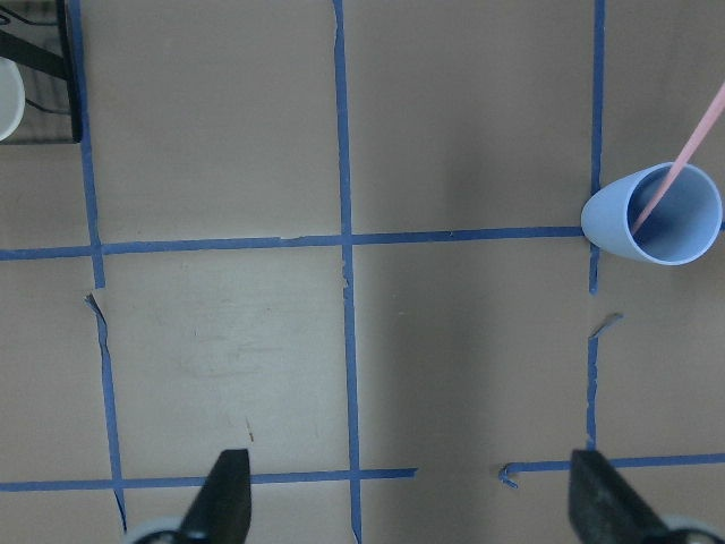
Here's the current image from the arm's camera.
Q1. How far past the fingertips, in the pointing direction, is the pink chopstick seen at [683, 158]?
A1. The forward distance from the fingertips along the gripper's pointing direction to the pink chopstick seen at [683, 158] is 233 millimetres.

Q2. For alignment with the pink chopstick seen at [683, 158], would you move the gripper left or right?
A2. The lateral correction needed for the pink chopstick seen at [683, 158] is to the right.

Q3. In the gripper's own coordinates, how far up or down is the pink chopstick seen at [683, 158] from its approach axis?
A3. The up/down move of the end effector in its own frame that lines it up with the pink chopstick seen at [683, 158] is 118 millimetres up.

